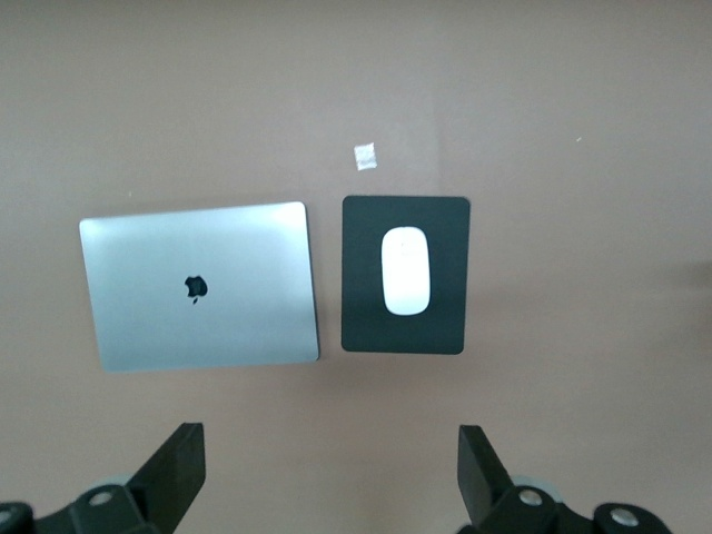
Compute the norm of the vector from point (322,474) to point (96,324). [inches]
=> 14.7 in
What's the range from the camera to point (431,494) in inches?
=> 23.6 in
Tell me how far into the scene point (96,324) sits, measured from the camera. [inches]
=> 22.9 in
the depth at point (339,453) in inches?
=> 23.5 in
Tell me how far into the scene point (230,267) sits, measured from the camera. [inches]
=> 21.9 in
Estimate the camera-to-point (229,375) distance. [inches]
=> 23.2 in
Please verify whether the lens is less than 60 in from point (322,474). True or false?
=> True
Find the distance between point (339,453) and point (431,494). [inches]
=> 5.5 in
